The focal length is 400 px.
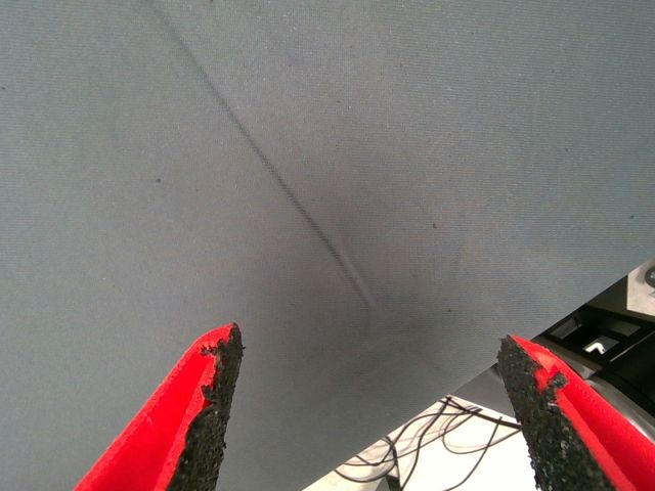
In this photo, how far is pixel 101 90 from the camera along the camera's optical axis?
0.541 ft

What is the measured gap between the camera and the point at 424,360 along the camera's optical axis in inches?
8.29

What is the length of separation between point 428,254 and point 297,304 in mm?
69

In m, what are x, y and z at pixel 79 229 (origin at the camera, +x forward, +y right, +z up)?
(0.177, -0.115, 0.009)

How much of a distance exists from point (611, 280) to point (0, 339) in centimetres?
30.7

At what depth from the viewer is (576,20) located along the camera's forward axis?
181 millimetres

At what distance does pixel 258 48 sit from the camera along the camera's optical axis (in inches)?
6.63

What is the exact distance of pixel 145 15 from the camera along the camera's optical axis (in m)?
0.161

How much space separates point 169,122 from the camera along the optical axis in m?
0.171

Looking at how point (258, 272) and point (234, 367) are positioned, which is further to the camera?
point (258, 272)

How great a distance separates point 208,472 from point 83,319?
148 millimetres

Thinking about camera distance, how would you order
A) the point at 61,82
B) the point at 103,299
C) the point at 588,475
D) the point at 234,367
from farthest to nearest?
the point at 103,299
the point at 61,82
the point at 234,367
the point at 588,475

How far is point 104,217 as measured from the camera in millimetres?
177

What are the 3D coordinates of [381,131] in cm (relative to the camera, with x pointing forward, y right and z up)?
(18.2, 2.1, 5.4)

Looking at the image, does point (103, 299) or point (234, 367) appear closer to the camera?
point (234, 367)

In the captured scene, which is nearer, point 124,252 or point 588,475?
point 588,475

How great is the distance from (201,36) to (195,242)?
0.291 feet

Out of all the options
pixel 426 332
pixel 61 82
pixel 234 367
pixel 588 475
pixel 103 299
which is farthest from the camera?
pixel 426 332

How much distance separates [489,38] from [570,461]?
0.175m

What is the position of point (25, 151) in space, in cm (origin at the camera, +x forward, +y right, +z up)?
(16.7, -13.2, 4.2)

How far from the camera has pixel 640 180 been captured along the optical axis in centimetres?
20.2

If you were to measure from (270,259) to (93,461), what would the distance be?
0.142 metres

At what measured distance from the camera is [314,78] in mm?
174
